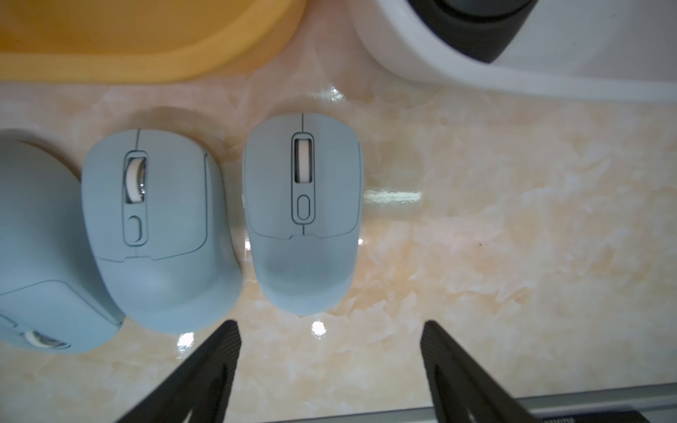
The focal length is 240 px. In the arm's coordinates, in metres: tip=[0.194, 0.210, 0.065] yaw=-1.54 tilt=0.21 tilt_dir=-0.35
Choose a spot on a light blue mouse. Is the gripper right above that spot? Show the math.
Light blue mouse: at (302, 168)
Spot straight below the gripper: (329, 299)
Offset right in the image ≈ -0.012 m
Offset up in the image ≈ 0.061 m
Image right, in the arm's axes = (cos(yaw), sin(yaw)) = (cos(-1.54), sin(-1.54)) = (0.031, -1.000)
Image up, in the arm's axes = (-sin(yaw), cos(yaw)) = (1.000, 0.031)
Move = offset right × image right + offset up × image up = -0.012 × (0.031, -1.000) + 0.061 × (1.000, 0.031) = (0.061, 0.014) m
Goal = tip + move = (0.194, 0.210) + (0.061, 0.014) = (0.255, 0.224) m
Length of the move = √(0.061² + 0.014²) = 0.063 m
Lined up (within 0.02 m)? 0.063 ≥ 0.02, so no
